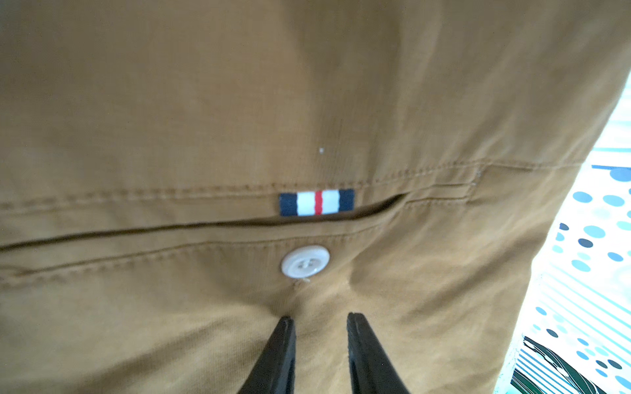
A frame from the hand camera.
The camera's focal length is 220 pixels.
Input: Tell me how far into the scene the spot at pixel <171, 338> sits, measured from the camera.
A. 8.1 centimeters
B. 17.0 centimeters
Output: A.
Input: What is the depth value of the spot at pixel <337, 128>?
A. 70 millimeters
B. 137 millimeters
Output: A.
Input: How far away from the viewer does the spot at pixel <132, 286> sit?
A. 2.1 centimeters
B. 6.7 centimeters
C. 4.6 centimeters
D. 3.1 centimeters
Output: B.
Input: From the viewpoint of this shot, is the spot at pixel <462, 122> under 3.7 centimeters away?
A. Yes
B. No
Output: B.
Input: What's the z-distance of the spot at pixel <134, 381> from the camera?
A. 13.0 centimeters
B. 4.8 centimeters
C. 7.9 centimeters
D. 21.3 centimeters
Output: C.
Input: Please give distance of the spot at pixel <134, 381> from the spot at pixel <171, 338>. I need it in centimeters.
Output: 1.8 centimeters
